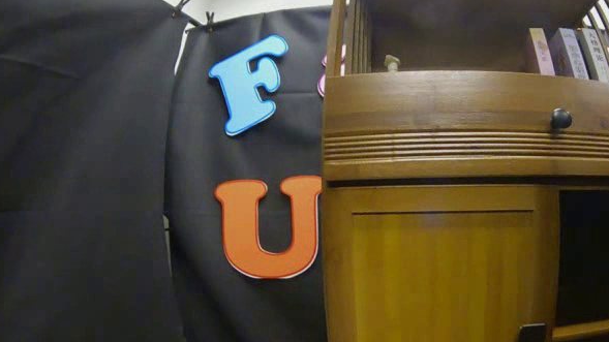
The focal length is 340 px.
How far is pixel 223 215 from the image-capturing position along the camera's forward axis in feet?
2.806

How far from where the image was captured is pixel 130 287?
67.4cm

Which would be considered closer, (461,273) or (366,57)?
(461,273)

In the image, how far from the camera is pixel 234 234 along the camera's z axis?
0.840 m

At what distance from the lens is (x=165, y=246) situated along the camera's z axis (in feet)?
2.603

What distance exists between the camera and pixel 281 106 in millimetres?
896

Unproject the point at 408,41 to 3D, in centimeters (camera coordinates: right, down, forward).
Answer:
(23.3, -37.6, 74.5)

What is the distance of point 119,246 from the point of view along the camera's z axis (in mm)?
682

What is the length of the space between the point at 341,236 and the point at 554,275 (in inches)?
9.71

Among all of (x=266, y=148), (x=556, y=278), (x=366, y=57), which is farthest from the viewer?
(x=266, y=148)

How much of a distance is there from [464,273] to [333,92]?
275mm

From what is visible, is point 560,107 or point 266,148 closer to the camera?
point 560,107

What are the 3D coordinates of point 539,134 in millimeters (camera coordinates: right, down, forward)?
(250, -56, 295)

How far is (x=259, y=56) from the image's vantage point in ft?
3.136

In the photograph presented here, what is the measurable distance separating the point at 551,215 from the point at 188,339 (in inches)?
36.91

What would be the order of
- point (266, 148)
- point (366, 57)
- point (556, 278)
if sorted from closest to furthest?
point (556, 278)
point (366, 57)
point (266, 148)

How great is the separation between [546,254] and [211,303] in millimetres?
828

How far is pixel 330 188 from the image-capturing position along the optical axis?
354 mm

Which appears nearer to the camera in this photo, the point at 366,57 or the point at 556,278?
the point at 556,278

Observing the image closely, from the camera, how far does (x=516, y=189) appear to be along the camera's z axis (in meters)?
0.293

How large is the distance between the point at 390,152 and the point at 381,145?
1.4 cm

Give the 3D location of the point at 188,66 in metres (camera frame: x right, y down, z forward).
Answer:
(-0.384, -0.377, 0.963)

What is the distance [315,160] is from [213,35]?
2.123 ft
